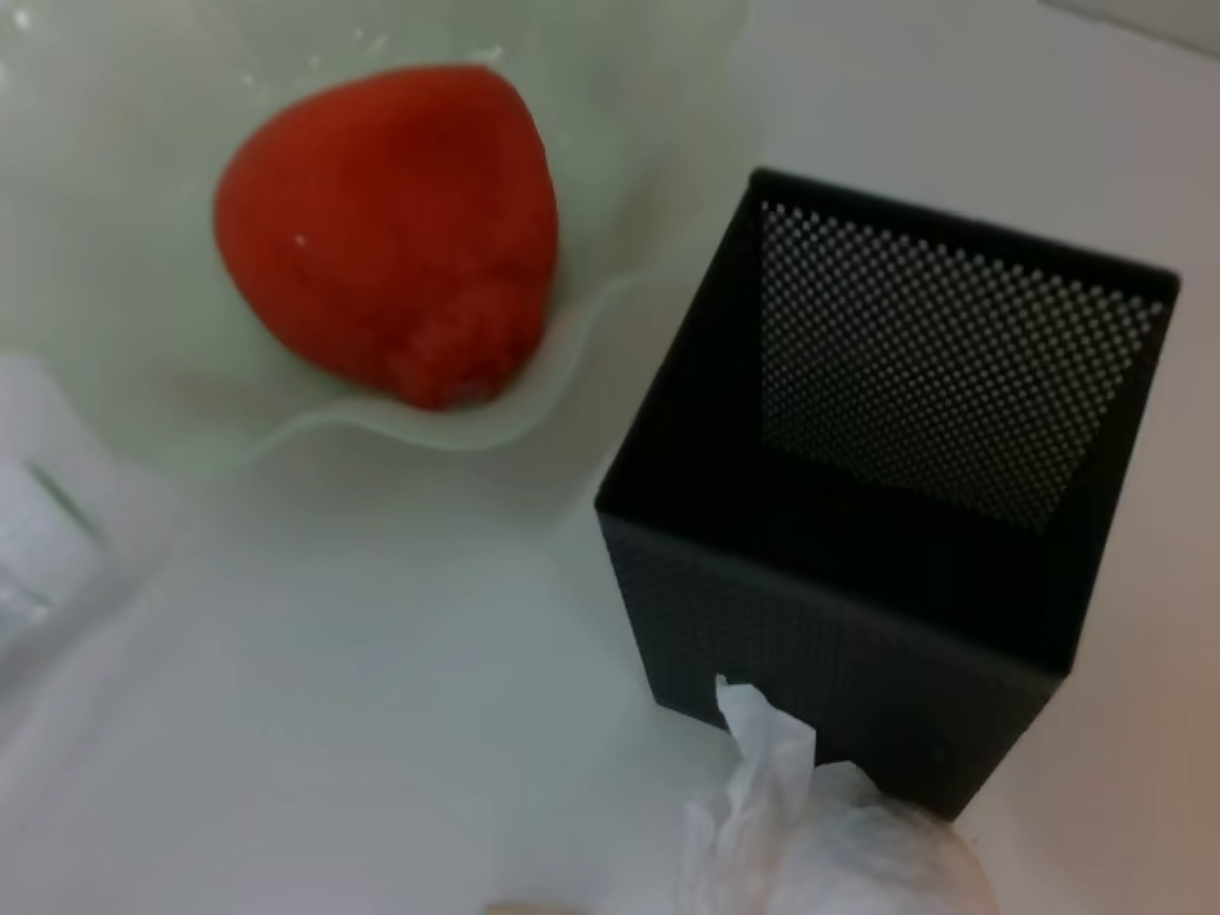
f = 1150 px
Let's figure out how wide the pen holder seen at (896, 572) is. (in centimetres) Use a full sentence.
The true width of the pen holder seen at (896, 572) is 7.0 centimeters.

